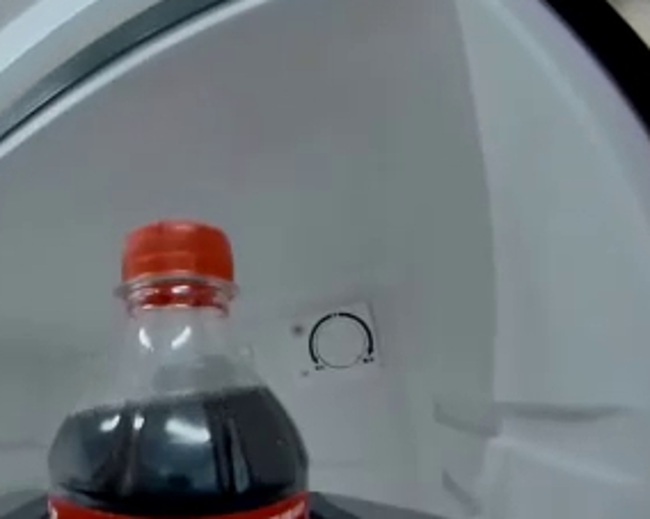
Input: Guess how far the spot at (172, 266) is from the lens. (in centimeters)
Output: 7.1
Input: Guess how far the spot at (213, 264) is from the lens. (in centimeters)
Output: 7.7
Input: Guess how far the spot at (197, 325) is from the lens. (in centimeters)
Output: 7.1
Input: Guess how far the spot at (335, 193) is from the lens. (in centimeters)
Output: 15.3
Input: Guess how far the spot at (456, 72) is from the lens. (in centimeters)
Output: 9.4
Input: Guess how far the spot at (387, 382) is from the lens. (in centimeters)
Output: 23.9
